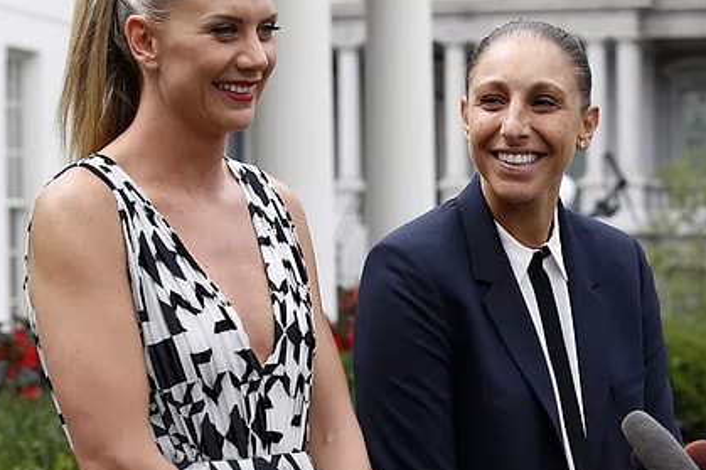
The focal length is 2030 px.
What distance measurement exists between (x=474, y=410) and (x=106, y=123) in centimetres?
85

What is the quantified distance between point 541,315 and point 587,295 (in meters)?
0.11

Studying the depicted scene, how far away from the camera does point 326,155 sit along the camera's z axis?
14743 mm

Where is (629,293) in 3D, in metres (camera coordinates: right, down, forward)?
(0.53, 0.11, 3.94)

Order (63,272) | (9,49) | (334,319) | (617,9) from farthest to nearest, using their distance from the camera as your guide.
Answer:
(617,9), (9,49), (334,319), (63,272)

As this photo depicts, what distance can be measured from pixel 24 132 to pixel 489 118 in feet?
61.0

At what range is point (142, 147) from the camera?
3334 millimetres

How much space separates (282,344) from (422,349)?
451mm

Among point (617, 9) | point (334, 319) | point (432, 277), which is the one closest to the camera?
point (432, 277)

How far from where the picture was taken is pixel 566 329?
3817 mm

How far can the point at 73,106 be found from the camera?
11.4 feet

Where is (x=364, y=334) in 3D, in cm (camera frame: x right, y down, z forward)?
(2, 18, 375)

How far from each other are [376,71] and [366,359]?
1391cm

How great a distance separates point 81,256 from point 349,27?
61267 mm

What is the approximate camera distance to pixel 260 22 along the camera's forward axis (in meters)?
3.28

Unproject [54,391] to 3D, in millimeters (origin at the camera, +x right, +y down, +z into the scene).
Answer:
(-462, 243, 3137)

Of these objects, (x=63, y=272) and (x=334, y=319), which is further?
(x=334, y=319)

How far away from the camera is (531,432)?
3.69m

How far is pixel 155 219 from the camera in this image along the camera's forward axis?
3246mm

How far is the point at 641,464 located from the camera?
290cm

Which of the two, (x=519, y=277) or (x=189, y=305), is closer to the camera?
(x=189, y=305)

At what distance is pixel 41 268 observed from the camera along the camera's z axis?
10.3 feet

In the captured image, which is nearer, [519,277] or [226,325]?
[226,325]
